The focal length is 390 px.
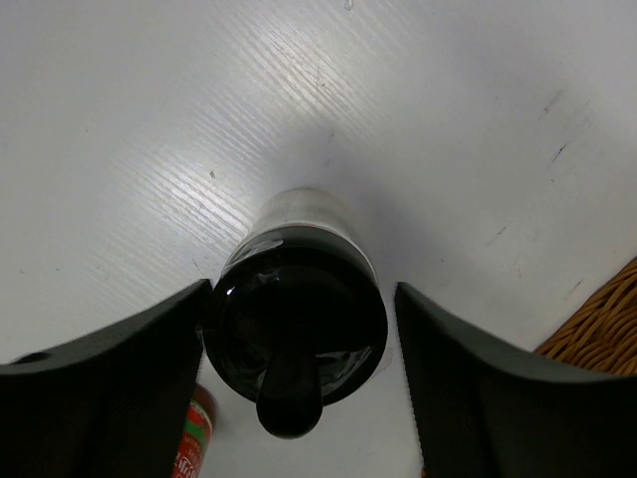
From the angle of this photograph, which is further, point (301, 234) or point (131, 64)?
point (131, 64)

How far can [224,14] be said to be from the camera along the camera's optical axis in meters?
0.196

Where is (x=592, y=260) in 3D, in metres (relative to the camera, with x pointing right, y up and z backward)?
(0.167, -0.011, -0.233)

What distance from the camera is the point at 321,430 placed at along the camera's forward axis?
10.48 inches

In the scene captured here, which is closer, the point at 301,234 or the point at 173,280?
the point at 301,234

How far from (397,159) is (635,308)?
15.8cm

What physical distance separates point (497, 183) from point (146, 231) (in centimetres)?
20.4

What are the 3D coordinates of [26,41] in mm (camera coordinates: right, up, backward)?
(-151, 104, -200)

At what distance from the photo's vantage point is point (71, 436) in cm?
6.7

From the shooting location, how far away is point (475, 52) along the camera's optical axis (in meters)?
0.201

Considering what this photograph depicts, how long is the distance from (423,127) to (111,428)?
7.63 inches

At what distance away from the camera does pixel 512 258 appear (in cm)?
23.2

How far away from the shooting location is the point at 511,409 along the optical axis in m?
0.060

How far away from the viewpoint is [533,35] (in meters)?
0.199

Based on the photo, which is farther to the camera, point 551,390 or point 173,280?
point 173,280

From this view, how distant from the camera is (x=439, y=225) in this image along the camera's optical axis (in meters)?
0.227

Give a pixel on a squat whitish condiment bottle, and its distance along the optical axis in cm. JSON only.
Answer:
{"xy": [295, 329], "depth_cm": 11.6}

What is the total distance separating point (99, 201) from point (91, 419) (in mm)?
181
